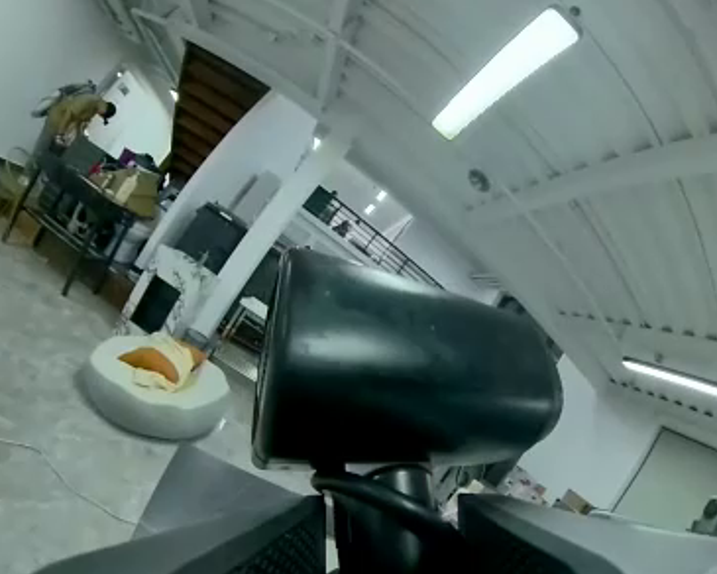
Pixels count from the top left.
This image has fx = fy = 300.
1. Estimate the distance from the camera to pixel column 641, row 311.
227cm
2. Camera-to-pixel column 272, row 140 range?
377cm
3. What distance separates pixel column 501, row 242 from the camera?
325cm
4. I want to know how far pixel column 272, row 140 is from pixel column 566, row 219.
349cm
5. Camera distance of pixel column 205, row 144?
409cm
6. Tell me the distance from the viewpoint to pixel column 494, row 166.
246cm
